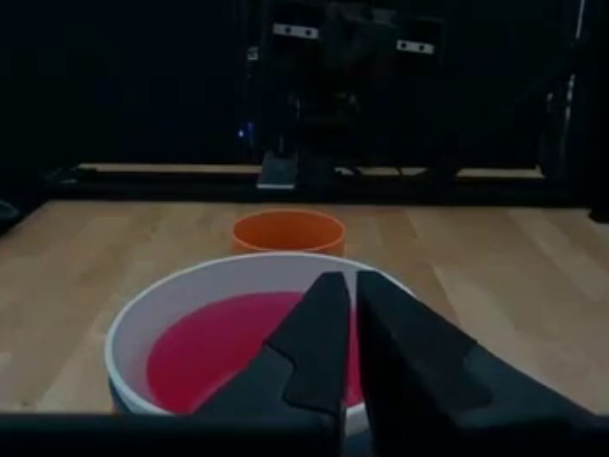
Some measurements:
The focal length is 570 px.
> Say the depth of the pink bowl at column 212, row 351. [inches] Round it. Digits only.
12
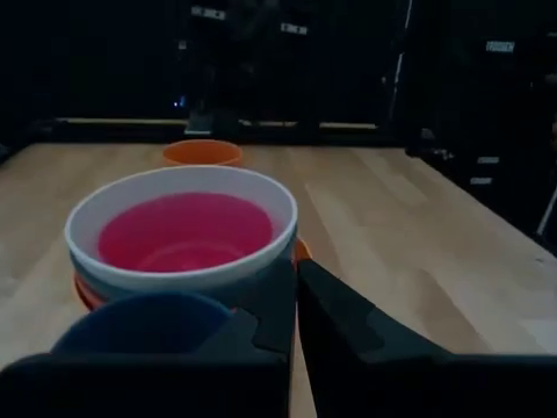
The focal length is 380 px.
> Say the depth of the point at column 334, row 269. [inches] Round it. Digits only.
18
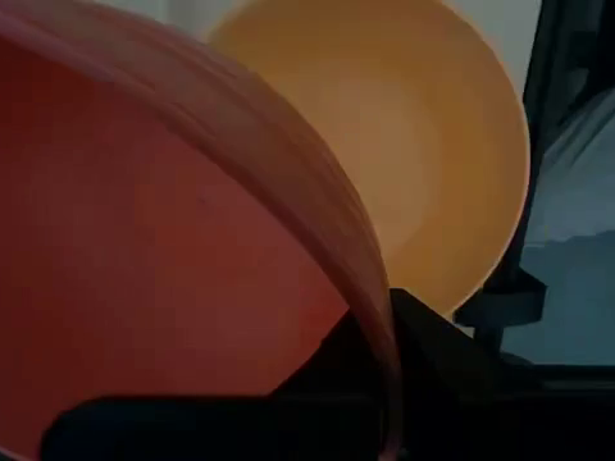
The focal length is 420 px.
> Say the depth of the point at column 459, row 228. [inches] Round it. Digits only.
8
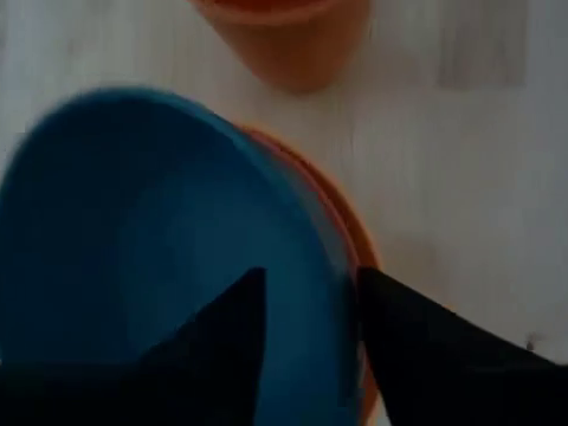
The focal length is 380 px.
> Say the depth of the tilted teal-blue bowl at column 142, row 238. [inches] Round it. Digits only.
6
